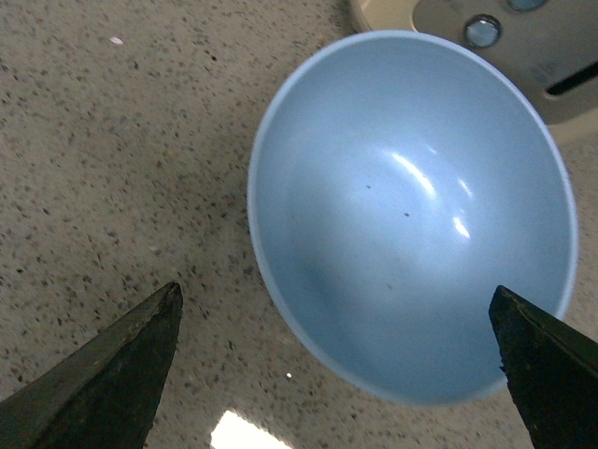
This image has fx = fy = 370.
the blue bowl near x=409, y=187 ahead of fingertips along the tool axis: 9.3cm
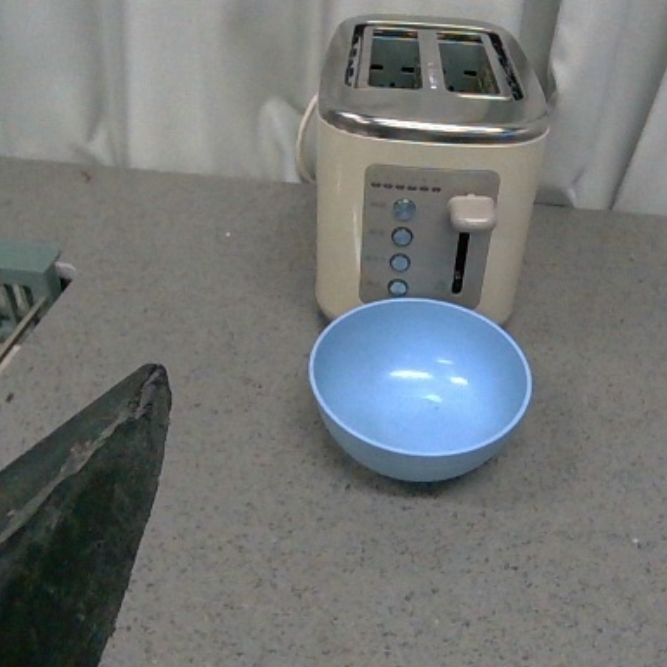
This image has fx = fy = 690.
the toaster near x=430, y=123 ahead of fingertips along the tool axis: 32.1cm
